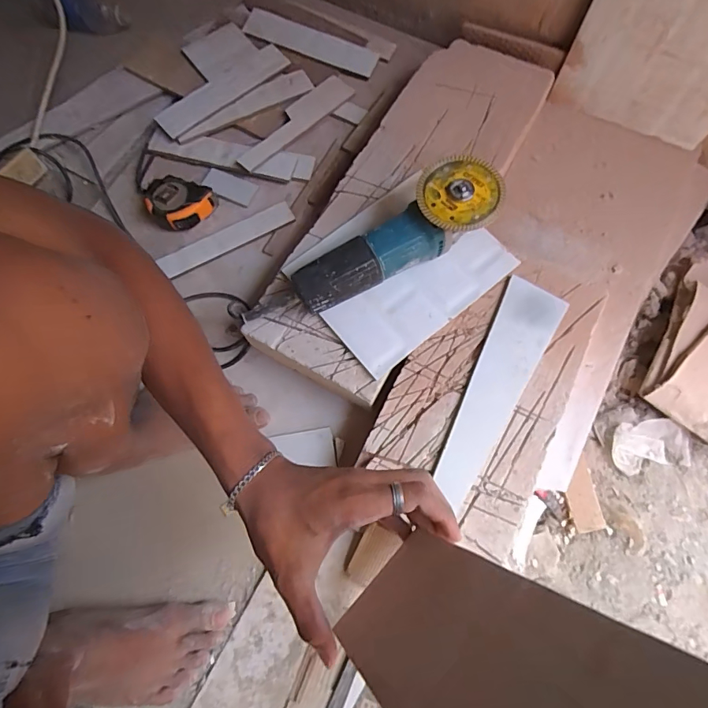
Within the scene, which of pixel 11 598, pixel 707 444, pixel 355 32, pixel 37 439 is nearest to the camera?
pixel 37 439

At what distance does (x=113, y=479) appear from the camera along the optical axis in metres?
0.59

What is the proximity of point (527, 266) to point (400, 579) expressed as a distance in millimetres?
433

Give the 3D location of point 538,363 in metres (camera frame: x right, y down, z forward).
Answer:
(0.227, 0.012, 0.542)

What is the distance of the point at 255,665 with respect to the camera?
1.734 ft

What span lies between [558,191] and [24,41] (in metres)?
1.09

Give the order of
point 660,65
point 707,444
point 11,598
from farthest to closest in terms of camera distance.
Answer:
point 707,444
point 660,65
point 11,598

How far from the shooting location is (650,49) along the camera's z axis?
634 mm

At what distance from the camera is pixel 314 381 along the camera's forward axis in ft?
2.02

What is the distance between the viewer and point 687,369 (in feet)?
2.28

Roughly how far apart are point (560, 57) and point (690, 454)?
67.3cm

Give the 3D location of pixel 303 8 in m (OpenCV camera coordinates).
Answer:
(-0.094, -0.639, 0.815)

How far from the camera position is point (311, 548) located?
306mm

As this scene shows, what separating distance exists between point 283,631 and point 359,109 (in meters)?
0.79

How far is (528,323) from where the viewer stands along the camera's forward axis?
55.3cm

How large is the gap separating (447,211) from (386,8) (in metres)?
0.54

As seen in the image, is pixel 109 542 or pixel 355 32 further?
pixel 355 32

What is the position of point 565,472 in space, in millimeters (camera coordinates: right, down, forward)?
(277, 155, 578)

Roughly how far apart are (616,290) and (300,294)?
475 mm

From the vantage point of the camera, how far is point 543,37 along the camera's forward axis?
697mm

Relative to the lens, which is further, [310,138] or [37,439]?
[310,138]

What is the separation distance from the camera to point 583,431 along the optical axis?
59.6 cm

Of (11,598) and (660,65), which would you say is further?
(660,65)
